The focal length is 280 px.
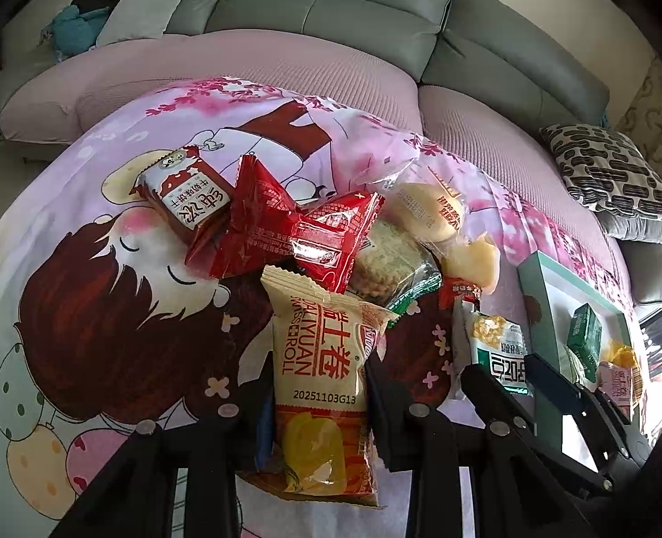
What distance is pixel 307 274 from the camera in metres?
0.131

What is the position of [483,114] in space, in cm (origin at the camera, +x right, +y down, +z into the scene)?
(39.9, -40.8, 55.4)

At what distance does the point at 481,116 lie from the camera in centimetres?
52.8

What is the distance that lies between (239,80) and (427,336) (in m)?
0.390

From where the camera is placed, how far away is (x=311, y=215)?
0.420ft

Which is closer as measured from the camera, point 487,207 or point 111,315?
point 111,315

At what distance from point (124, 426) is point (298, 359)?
10.0 cm

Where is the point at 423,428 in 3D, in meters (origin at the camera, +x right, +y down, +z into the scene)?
(0.027, 0.045, 0.066)

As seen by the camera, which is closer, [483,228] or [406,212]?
[406,212]

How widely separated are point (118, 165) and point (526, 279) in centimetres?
37.4

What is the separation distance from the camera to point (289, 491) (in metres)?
0.066

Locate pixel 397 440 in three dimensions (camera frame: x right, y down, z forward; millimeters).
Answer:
(20, 48, 65)

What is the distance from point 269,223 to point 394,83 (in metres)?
0.586

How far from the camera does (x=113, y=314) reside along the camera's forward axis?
11.5 centimetres

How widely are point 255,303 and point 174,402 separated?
0.232 feet

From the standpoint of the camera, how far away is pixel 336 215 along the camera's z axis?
5.32 inches

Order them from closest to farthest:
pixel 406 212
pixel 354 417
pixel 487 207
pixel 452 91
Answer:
pixel 354 417 < pixel 406 212 < pixel 487 207 < pixel 452 91

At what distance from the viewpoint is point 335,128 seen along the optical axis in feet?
0.866

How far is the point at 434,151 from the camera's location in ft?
0.984

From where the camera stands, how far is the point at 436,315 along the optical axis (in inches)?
6.90

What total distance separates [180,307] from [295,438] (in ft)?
0.321

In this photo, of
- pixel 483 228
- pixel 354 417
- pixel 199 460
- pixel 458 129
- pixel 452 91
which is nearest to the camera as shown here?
pixel 199 460

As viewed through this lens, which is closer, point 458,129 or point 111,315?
point 111,315
